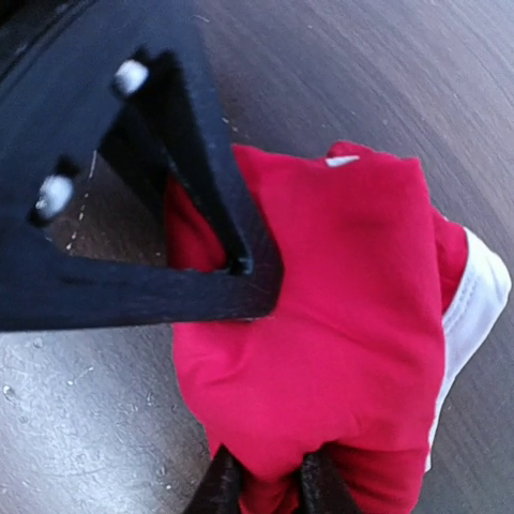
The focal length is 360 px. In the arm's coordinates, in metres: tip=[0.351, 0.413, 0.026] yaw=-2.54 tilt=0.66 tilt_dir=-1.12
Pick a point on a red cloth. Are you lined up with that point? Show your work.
Red cloth: at (339, 372)
Going straight down, the gripper lands at: (270, 450)
Offset right in the image: about 0.014 m
Offset up in the image: about 0.023 m
Image right, in the arm's axes = (cos(yaw), sin(yaw)) = (cos(-2.54), sin(-2.54)) = (-0.824, -0.566)
Image up, in the arm's axes = (-sin(yaw), cos(yaw)) = (0.566, -0.824)
Move = offset right * image right + offset up * image up = 0.014 * (-0.824, -0.566) + 0.023 * (0.566, -0.824) = (0.001, -0.027) m
Target = tip + move = (0.351, 0.413) + (0.001, -0.027) = (0.352, 0.386) m
Distance to move = sqrt(0.001^2 + (-0.027)^2) = 0.027 m
Lined up (within 0.02 m)? 0.027 >= 0.02, so no
